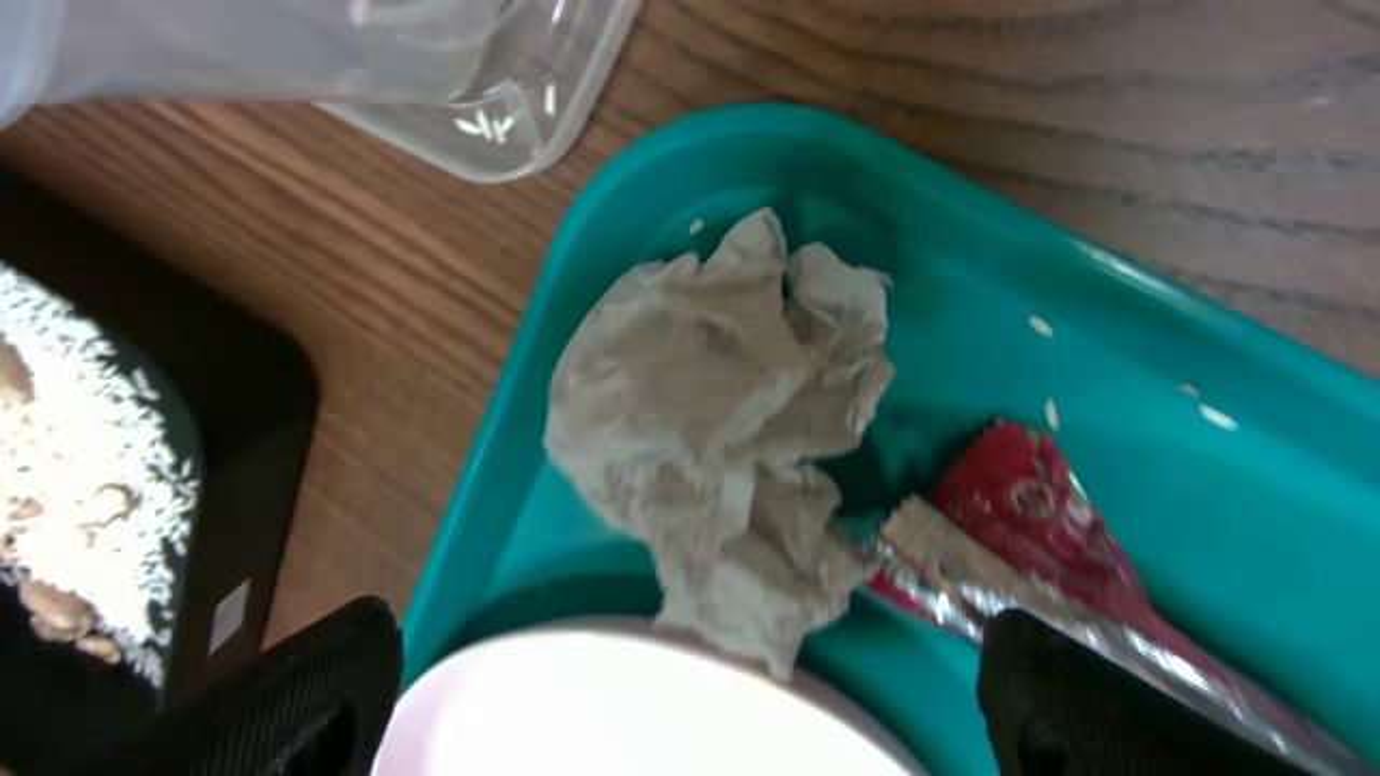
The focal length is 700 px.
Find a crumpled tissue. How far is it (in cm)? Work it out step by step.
Pixel: (723, 421)
Edge pixels: (655, 570), (834, 255)
Size in pixels = sqrt((834 - 655)**2 + (570 - 255)**2) = 362 px
Actual size ~ 6.6 cm
Distance = focal length * actual size / size in pixels = 700 * 6.6 / 362 = 12.8 cm
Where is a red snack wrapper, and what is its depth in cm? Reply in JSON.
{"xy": [1059, 529], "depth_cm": 13.5}
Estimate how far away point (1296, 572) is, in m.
0.138
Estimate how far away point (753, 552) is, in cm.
12.9
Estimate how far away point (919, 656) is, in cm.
16.8
